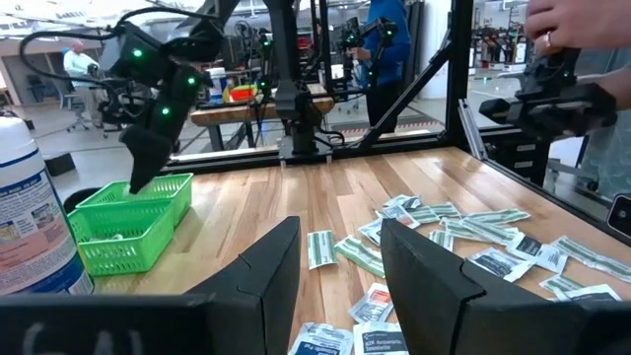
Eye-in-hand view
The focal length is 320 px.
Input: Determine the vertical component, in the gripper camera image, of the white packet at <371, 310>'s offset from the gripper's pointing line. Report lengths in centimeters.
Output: 17.4 cm down
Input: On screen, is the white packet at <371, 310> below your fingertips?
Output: yes
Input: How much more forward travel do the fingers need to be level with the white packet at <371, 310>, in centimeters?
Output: 15.9 cm
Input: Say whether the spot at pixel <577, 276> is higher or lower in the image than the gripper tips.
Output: lower
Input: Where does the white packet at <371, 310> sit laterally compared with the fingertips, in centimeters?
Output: 4.3 cm to the right
